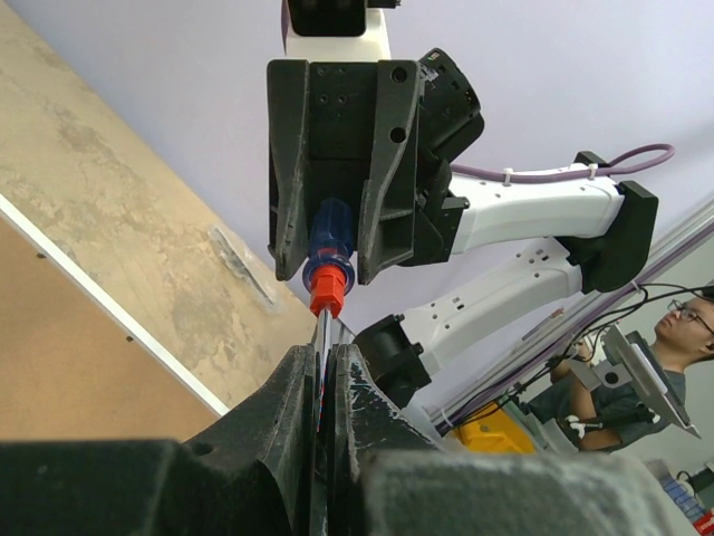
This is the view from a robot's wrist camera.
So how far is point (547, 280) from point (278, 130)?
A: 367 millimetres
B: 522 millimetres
A: 367 millimetres
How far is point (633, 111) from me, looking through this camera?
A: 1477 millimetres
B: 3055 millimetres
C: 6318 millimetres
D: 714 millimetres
D: 714 millimetres
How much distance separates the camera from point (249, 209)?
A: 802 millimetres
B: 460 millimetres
A: 802 millimetres
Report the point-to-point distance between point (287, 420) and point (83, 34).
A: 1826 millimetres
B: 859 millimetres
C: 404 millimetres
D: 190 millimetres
B: 859 millimetres
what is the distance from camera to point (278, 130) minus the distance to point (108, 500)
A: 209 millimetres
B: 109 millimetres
A: 209 millimetres
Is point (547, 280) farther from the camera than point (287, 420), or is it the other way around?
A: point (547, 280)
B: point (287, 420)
A: point (547, 280)
